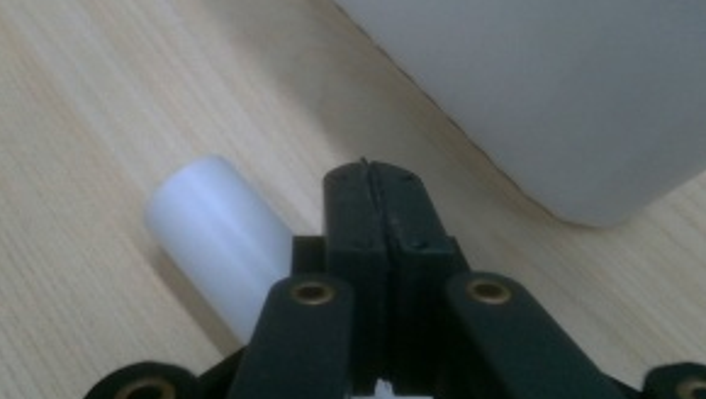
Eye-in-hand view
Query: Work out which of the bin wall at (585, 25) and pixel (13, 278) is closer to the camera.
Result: That's the bin wall at (585, 25).
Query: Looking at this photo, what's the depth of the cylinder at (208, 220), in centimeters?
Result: Roughly 12.0 cm.
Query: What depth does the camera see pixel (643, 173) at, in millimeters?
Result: Pixel (643, 173) sits about 125 mm away.
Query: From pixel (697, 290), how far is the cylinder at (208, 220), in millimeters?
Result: Approximately 138 mm.
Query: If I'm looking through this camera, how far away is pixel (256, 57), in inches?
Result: Maybe 6.5 in.
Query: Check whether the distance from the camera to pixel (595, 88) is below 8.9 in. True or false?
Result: true
